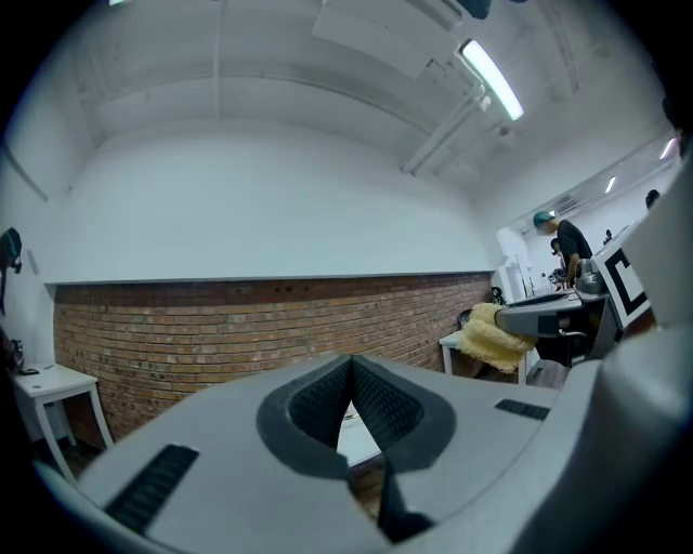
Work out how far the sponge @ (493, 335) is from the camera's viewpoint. 0.15 meters.
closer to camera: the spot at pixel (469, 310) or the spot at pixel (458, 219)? The spot at pixel (469, 310).
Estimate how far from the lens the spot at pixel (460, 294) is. 1.83 meters.
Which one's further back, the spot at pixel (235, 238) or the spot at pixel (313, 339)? The spot at pixel (313, 339).
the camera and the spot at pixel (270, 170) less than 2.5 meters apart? Yes.
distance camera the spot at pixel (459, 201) 2.34 meters.
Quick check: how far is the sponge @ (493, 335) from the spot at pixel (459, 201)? 3.08 meters.
